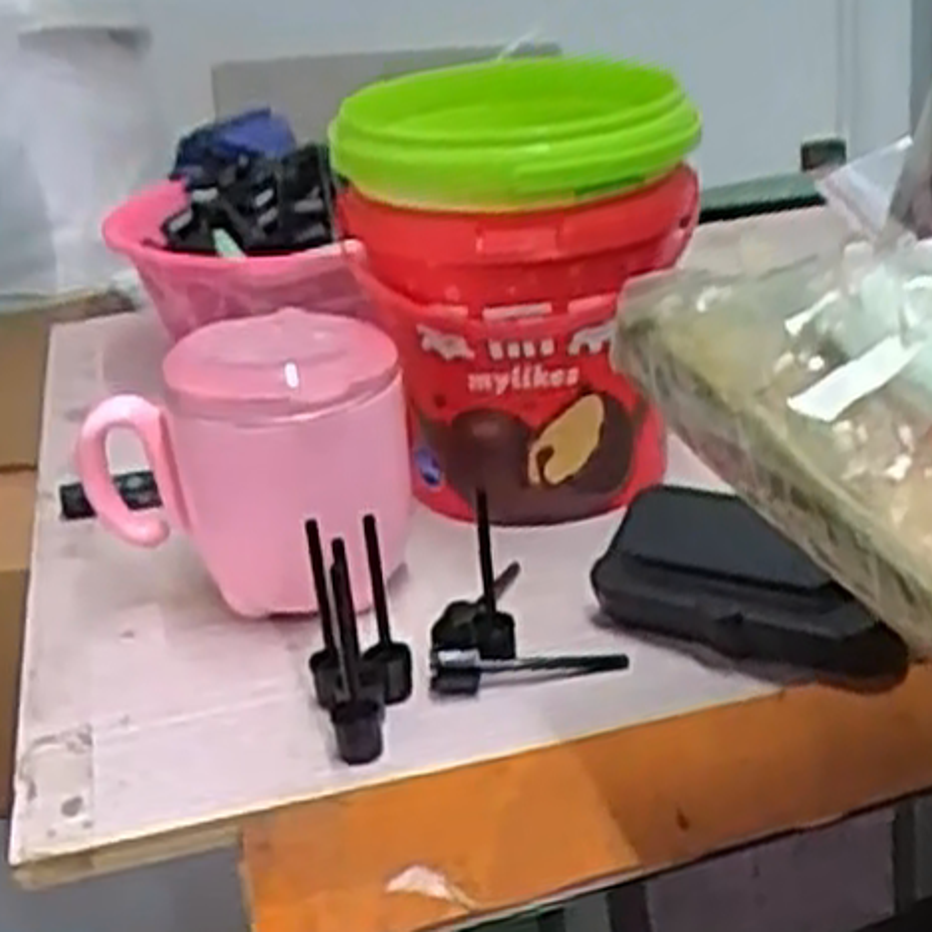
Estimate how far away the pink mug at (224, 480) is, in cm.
51.7
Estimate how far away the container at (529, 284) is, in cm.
57.4
